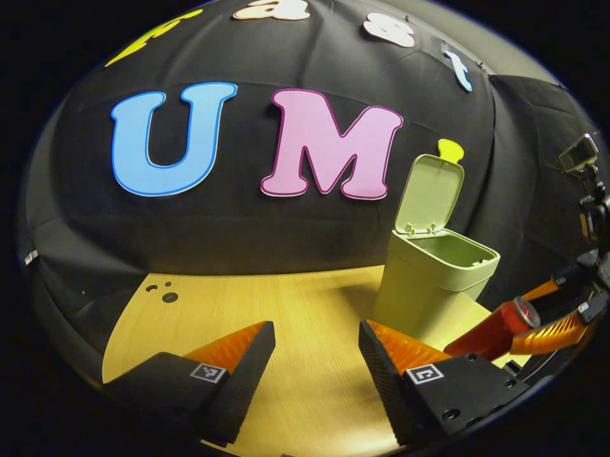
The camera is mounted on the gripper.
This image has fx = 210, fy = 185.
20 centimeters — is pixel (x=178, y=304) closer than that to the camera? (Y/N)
N

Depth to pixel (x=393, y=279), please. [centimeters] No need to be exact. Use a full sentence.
Along the camera's viewing axis, pixel (x=393, y=279) is 37 centimeters out.

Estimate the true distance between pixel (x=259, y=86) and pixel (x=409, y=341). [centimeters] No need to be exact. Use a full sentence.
The estimated distance from pixel (x=409, y=341) to pixel (x=259, y=86) is 52 centimeters.

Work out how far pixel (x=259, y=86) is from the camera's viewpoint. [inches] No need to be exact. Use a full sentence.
Looking through the camera, pixel (x=259, y=86) is about 13 inches away.

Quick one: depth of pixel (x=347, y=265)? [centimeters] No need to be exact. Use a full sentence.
From the viewpoint of this photo, pixel (x=347, y=265) is 64 centimeters away.

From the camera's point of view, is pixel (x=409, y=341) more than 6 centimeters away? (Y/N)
Y

